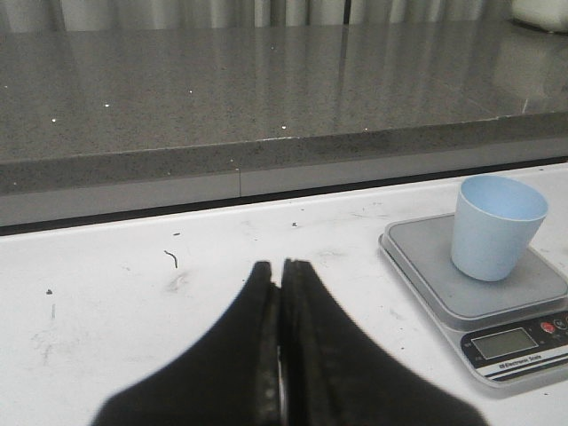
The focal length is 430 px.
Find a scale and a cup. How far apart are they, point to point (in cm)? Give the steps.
Scale: pixel (506, 326), depth ≈ 39.6 cm
Cup: pixel (508, 210), depth ≈ 41.6 cm
Difference in the image plane ≈ 10.4 cm
Depth difference = 41.6 - 39.6 = 2.0 cm
Straight-line distance = sqrt(difference in the image plane^2 + depth difference^2) = sqrt(10.4^2 + 2.0^2) = 10.6 cm
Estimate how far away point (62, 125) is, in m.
0.562
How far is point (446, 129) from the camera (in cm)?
60.5
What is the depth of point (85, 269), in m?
0.476
